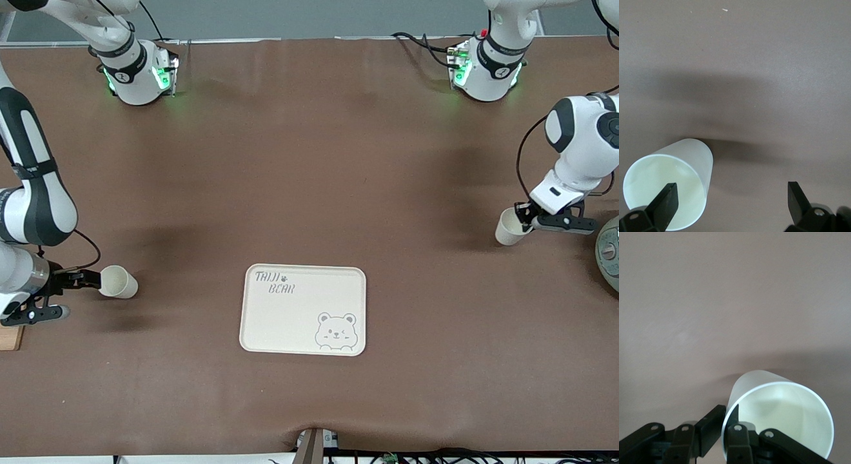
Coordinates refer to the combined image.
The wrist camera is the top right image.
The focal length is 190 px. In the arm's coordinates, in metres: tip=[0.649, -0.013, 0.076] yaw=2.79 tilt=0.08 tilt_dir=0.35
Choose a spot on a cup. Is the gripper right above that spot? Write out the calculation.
Cup: at (693, 155)
Going straight down, the gripper lands at: (739, 152)
Error right in the picture ≈ -0.041 m
Error up in the picture ≈ 0.019 m
Picture right, in the arm's axes = (cos(yaw), sin(yaw)) = (cos(2.79), sin(2.79)) = (-0.939, 0.344)
Picture up, in the arm's axes = (-sin(yaw), cos(yaw)) = (-0.344, -0.939)
Move = error right * picture right + error up * picture up = -0.041 * (-0.939, 0.344) + 0.019 * (-0.344, -0.939) = (0.032, -0.032) m
Target = tip + move = (0.649, -0.013) + (0.032, -0.032) = (0.681, -0.045) m
Length of the move = sqrt(0.032^2 + (-0.032)^2) = 0.045 m
Lined up (within 0.02 m)? 0.045 >= 0.02, so no
